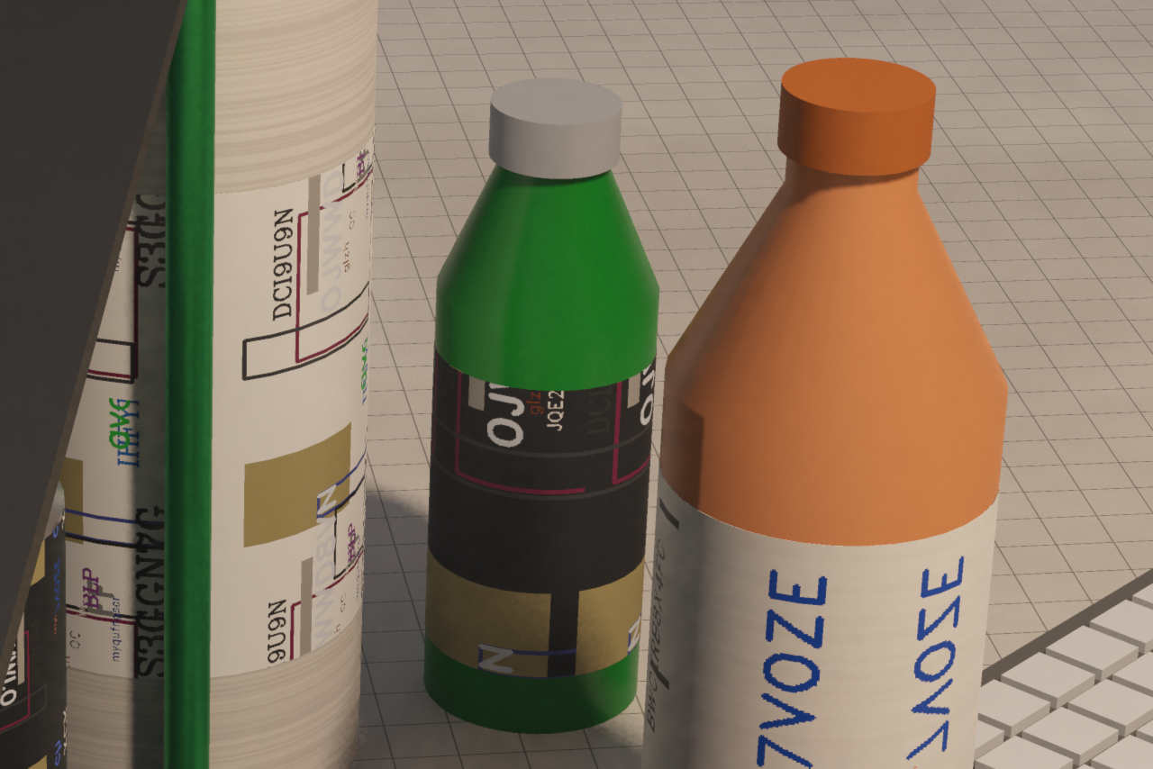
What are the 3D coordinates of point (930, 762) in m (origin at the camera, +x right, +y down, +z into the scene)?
(0.071, 0.076, 0.849)

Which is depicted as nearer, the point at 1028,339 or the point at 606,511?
the point at 606,511

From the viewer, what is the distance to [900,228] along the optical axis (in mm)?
816

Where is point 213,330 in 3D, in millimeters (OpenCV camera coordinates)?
(-77, -11, 897)

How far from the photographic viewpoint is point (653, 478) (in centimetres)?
112.5

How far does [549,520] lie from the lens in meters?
0.973

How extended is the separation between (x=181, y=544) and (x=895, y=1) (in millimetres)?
637

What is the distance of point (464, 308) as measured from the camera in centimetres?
96.1

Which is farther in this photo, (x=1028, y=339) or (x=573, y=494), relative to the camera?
(x=1028, y=339)

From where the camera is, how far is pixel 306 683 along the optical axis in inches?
37.30

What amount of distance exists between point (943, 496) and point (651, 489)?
301 millimetres

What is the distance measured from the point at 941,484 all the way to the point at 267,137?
0.543ft

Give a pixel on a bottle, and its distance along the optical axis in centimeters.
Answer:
(829,465), 81.3 centimeters

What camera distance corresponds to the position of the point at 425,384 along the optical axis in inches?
46.22

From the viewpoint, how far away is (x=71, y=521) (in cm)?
91.8

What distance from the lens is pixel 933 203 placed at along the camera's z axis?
1.314 m

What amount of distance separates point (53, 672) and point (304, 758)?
14.2cm

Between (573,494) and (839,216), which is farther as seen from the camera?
(573,494)
